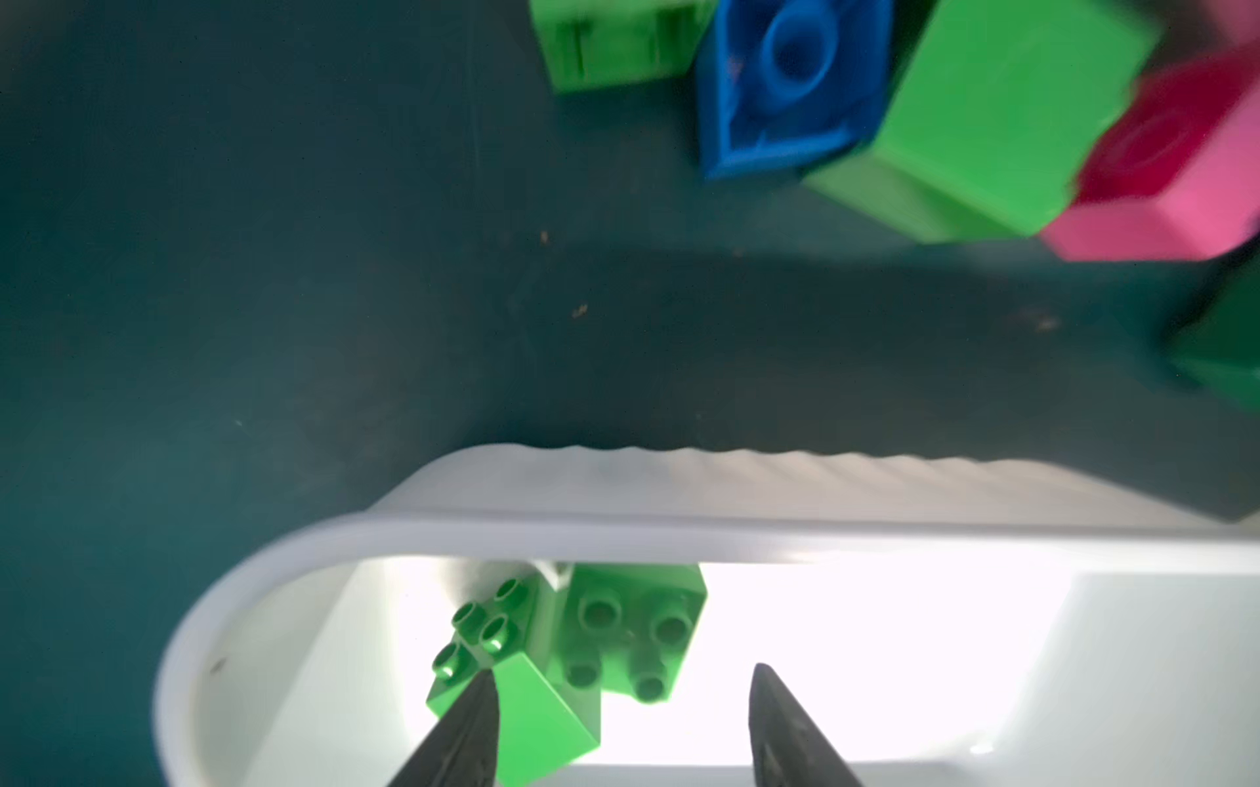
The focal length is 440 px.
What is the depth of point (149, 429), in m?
0.12
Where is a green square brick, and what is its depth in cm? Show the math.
Location: (1017, 75)
Opposite edges: (900, 57), (1080, 165)
Span in the image = √((1080 − 900)² + (165 − 57)²) = 210 px
Actual span ≈ 3.9 cm
Distance = focal length × actual span ÷ span in the image = 440 × 3.9 ÷ 210 = 8.2 cm
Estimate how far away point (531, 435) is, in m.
0.13
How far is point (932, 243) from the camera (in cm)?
11.2
